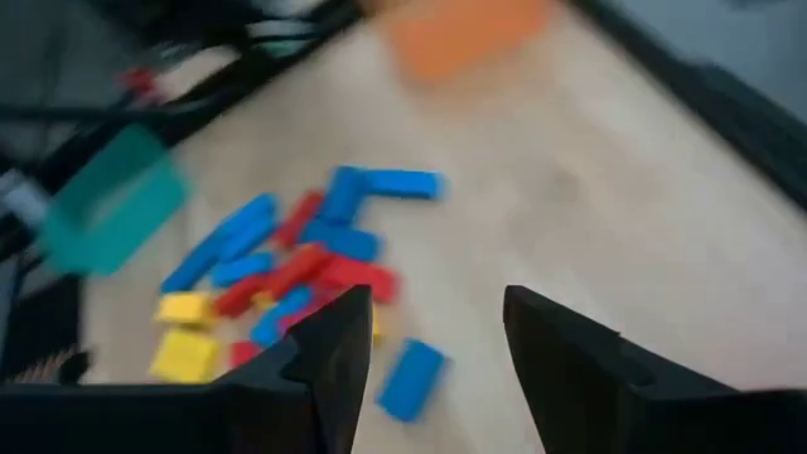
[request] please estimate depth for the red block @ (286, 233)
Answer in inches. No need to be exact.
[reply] About 18 in
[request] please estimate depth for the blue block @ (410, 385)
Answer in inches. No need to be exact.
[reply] About 13 in
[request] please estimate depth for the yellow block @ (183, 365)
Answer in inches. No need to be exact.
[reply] About 17 in
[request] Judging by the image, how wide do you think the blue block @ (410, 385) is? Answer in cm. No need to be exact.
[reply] About 4 cm
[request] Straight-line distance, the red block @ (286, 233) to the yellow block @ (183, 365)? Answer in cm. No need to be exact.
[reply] About 18 cm
